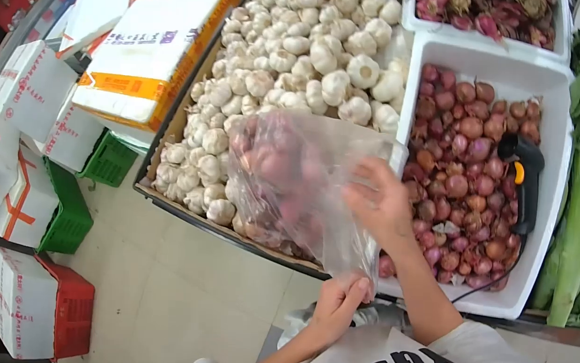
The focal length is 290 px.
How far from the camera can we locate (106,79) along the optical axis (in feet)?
2.34

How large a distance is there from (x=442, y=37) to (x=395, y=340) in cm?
42.2

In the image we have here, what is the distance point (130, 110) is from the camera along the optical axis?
0.63 m

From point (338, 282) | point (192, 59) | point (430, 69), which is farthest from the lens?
point (192, 59)

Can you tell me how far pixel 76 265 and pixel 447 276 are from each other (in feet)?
7.95

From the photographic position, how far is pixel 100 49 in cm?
77.4

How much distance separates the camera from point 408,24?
1.210 ft

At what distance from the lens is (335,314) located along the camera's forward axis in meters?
0.30

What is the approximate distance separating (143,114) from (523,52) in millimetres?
780

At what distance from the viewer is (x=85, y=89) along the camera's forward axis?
724 millimetres

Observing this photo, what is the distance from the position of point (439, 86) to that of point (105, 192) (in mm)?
2115

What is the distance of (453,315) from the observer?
0.32 metres

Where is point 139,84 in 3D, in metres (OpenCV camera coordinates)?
(-0.404, -0.245, 0.660)

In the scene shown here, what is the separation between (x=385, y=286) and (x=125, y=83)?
30.97 inches

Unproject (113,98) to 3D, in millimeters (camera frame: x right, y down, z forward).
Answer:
(-491, -213, 665)

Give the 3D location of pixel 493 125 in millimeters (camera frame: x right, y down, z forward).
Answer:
(344, -87, 394)

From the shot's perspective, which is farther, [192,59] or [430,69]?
[192,59]

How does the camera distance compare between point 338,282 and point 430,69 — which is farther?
point 430,69

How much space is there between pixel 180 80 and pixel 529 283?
874mm

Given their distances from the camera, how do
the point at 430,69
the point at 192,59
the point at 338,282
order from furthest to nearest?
the point at 192,59, the point at 430,69, the point at 338,282

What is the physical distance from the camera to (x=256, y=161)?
438 millimetres

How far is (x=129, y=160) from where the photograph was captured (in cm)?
174.0

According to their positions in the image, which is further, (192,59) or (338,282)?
(192,59)
